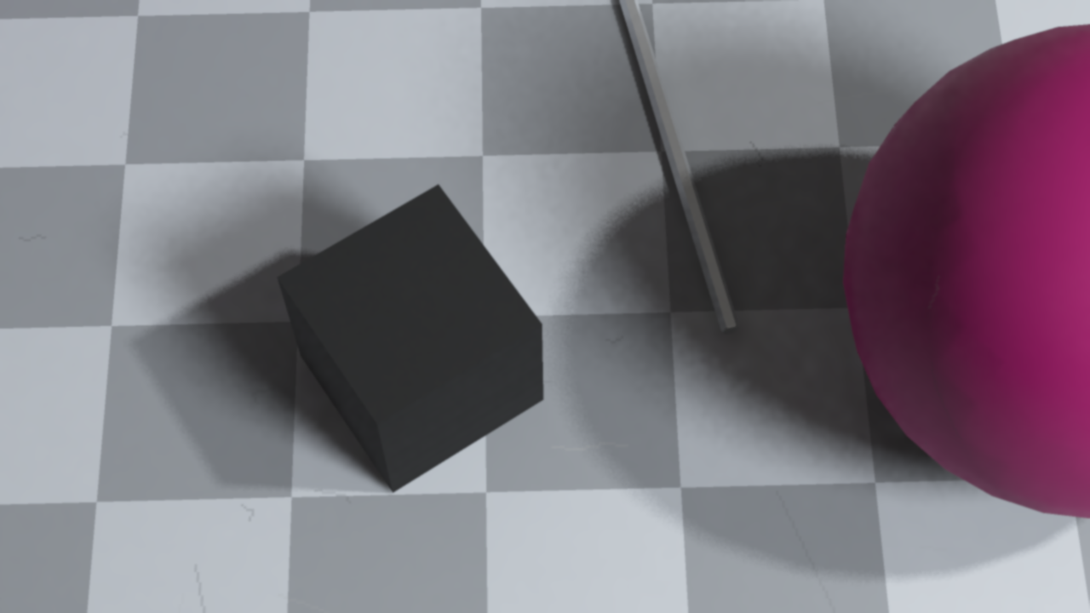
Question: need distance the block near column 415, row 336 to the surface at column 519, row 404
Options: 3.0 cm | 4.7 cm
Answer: 3.0 cm

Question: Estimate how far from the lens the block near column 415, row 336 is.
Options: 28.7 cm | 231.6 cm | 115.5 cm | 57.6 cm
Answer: 28.7 cm

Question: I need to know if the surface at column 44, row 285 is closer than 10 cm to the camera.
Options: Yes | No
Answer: No

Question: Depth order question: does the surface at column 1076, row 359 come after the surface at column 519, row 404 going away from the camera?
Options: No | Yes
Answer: No

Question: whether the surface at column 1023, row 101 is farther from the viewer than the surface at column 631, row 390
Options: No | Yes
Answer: No

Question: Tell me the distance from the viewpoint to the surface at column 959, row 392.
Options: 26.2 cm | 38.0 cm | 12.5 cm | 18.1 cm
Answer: 26.2 cm

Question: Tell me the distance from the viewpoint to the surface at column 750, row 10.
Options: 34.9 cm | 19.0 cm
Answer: 34.9 cm

